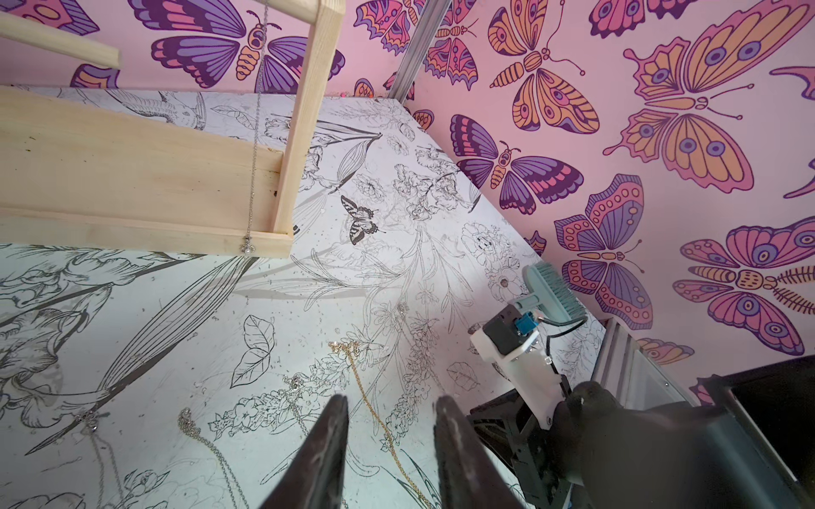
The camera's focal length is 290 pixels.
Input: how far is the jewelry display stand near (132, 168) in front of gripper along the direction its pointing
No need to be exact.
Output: 11 inches.
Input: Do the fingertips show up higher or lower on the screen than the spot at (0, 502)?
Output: The fingertips are higher in the picture.
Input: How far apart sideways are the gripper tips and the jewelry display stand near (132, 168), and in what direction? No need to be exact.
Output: About 12 inches to the left.
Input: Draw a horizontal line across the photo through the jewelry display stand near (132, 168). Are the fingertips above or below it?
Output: In the photo, the fingertips are below the jewelry display stand near (132, 168).
